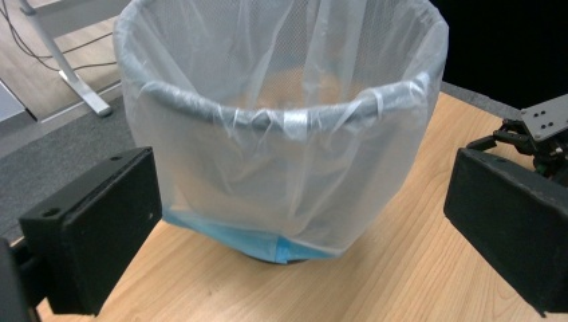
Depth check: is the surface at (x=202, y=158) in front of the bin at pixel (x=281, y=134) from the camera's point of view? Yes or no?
no

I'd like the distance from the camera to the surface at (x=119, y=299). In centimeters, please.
33.8 centimeters

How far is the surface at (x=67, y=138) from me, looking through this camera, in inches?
53.3 inches

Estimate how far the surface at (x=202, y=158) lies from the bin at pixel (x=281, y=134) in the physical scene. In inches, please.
2.2 inches

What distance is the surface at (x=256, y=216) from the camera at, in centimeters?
21.6 centimeters

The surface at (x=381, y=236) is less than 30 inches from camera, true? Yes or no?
yes

